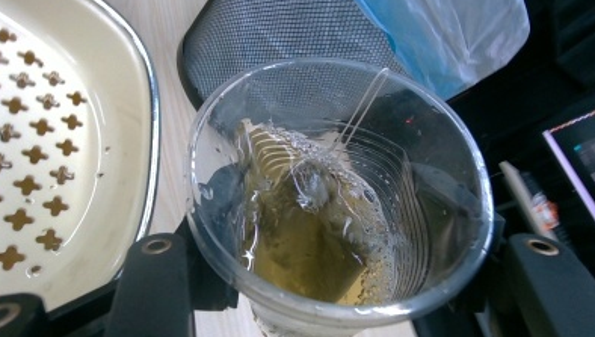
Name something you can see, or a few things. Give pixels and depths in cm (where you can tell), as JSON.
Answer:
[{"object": "white perforated strainer bowl", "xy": [139, 97], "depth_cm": 14.2}, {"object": "clear plastic cup", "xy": [340, 210]}, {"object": "tea bag", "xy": [310, 233]}, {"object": "grey mesh bin", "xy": [280, 35]}]

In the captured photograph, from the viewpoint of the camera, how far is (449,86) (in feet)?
0.854

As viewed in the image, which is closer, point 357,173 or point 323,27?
point 357,173

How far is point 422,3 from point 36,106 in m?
0.212

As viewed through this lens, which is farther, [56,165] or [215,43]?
[215,43]

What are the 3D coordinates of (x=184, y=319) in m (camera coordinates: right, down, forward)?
(-0.018, 0.024, 0.052)

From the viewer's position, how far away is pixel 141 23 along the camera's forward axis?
0.335m

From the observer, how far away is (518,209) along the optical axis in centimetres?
171.0

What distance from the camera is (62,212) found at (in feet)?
0.394

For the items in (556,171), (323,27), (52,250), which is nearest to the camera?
(52,250)

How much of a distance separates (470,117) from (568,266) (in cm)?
206.5

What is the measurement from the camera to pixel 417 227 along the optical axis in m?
0.112

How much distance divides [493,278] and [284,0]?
0.254 m

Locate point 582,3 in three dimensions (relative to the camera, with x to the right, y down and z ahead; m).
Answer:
(1.297, -0.751, 1.481)

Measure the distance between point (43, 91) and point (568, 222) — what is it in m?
2.241

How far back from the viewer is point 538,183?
182.5 centimetres

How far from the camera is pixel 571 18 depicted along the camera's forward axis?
151.5 centimetres

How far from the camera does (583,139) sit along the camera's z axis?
66.27 inches
